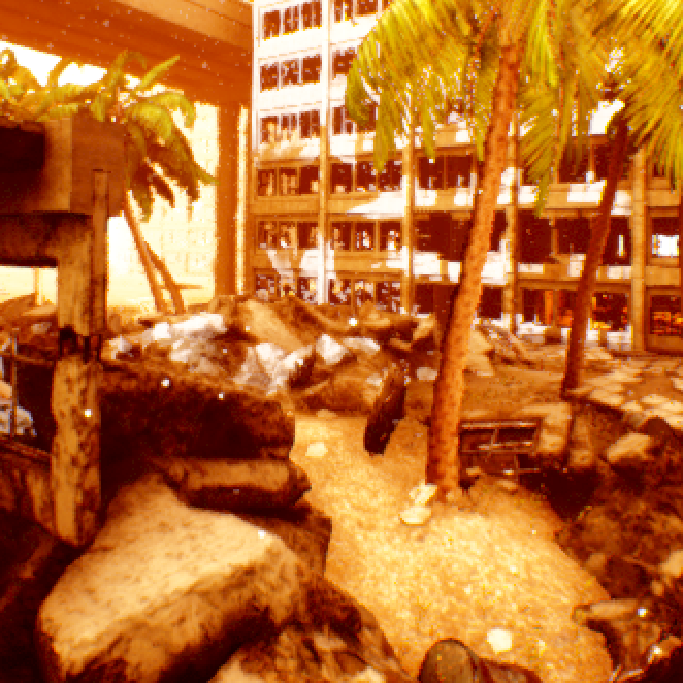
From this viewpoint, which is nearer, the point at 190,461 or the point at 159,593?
the point at 159,593

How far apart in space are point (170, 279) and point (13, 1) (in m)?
17.2

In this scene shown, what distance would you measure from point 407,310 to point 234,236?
2205 centimetres

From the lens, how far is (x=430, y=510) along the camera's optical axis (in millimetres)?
9133

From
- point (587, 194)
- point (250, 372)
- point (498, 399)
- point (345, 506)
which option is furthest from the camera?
point (587, 194)

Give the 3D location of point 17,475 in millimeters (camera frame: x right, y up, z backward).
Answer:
(-2612, -1041, -5340)

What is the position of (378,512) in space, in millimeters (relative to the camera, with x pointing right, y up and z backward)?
(428, -2109, -9033)

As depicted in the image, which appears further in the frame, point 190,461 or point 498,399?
point 498,399

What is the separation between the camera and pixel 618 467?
893cm

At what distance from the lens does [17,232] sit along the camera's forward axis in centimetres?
512

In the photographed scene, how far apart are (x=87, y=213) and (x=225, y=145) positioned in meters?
46.9

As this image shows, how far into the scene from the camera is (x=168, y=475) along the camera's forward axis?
6.40 meters

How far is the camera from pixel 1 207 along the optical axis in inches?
195

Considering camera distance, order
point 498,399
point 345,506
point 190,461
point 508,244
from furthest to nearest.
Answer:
point 508,244, point 498,399, point 345,506, point 190,461

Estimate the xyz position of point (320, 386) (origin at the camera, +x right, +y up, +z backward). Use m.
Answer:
(-0.51, -0.88, -14.73)

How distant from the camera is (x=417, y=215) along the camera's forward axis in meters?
31.6

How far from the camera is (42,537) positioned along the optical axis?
5.84 m

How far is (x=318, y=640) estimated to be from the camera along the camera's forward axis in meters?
5.10

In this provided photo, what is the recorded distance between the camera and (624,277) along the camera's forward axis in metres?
27.0

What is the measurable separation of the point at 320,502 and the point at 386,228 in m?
41.9

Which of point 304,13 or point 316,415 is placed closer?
point 316,415

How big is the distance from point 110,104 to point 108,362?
2242cm

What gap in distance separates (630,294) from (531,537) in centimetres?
2060
